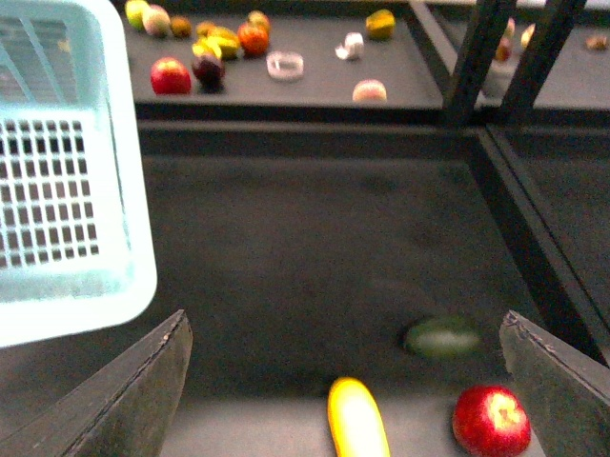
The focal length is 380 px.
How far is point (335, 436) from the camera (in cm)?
40.7
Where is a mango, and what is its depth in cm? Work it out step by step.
Location: (355, 419)
Edge pixels: (328, 426), (380, 413)
Apparent size = √((380 − 328)² + (426 − 413)²) = 54 px
Real size ≈ 5.9 cm
Distance from the camera = focal length × real size / apparent size = 380 × 5.9 / 54 = 41.5 cm
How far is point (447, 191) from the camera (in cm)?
73.6
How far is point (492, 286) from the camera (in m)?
0.592
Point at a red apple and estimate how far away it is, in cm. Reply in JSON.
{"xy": [491, 421], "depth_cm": 39.6}
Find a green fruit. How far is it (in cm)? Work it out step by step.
Location: (440, 335)
Edge pixels: (404, 337), (480, 337)
Apparent size = 480 − 404 = 76 px
Real size ≈ 9.6 cm
Distance from the camera = focal length × real size / apparent size = 380 × 9.6 / 76 = 48.0 cm
